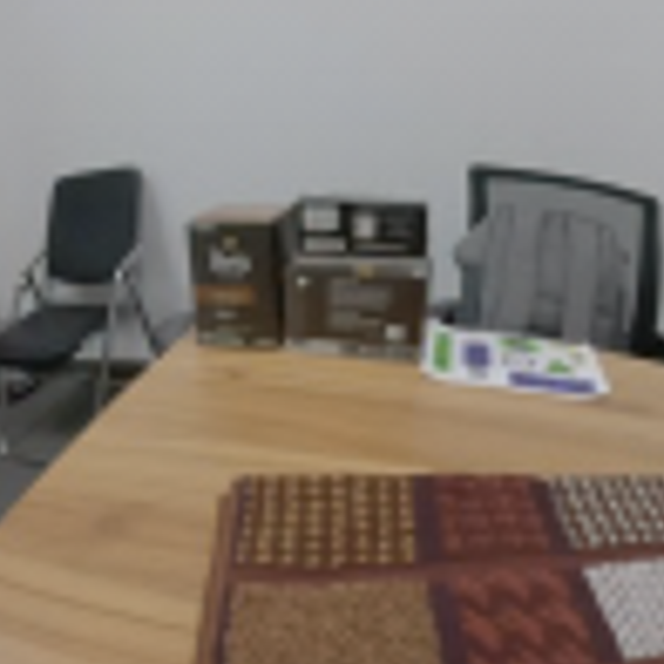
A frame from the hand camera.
<question>Roughly how far is the spot at (457, 558) from the spot at (179, 389) in the actual scene (millimeters)?</question>
<answer>340mm</answer>
<question>Is the spot at (599, 247) nearer to the point the photo was taken from than the spot at (457, 558)? Return a boolean.</question>
<answer>False</answer>
<question>Compute the depth of the spot at (179, 389) in camera coordinates. I need it in millimeters.</question>
<answer>573mm</answer>
<question>Tell me the distance from the viewpoint to the spot at (464, 599). I need it in millimeters.</question>
<answer>303mm</answer>
<question>I want to know how far the spot at (23, 274) is from the spot at (599, 247). I need it in millimeters.</question>
<answer>1809mm</answer>
